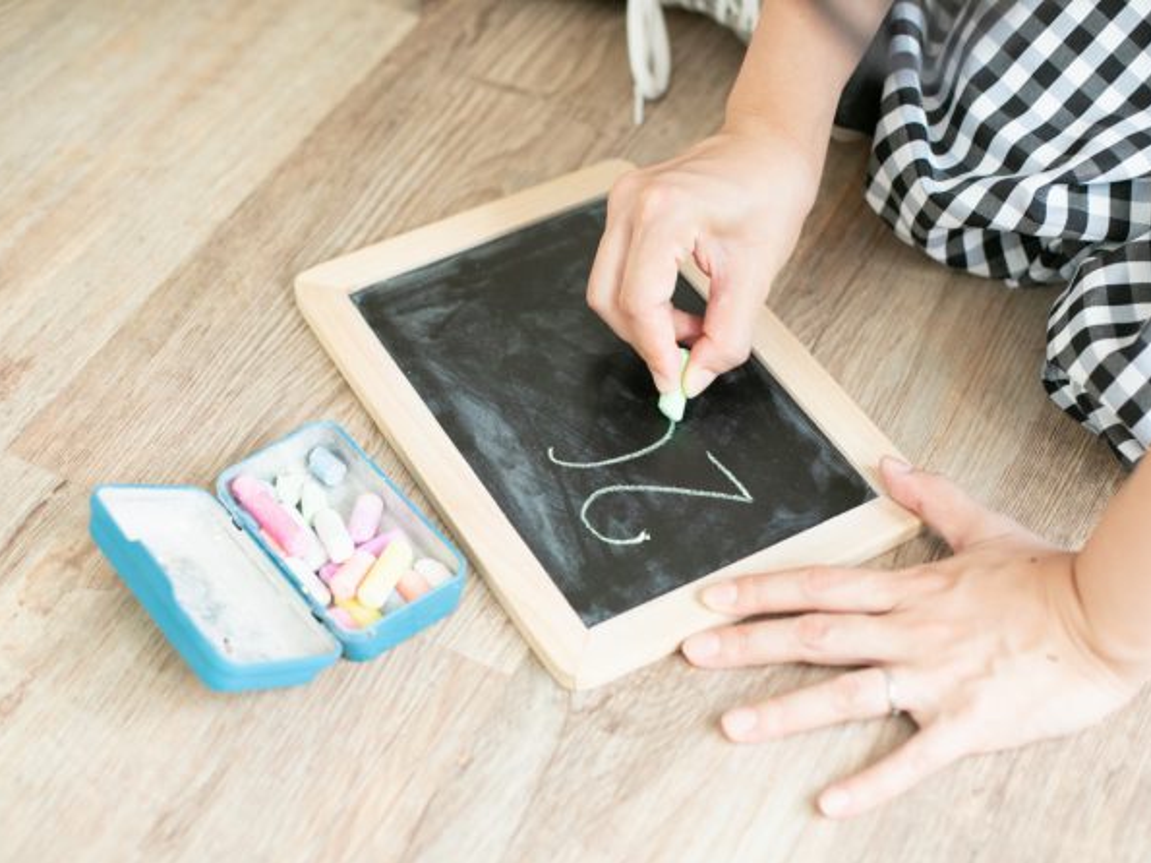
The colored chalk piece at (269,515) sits 81 cm from the camera.
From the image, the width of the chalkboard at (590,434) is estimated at 16 cm.
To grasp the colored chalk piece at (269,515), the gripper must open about 1 cm.
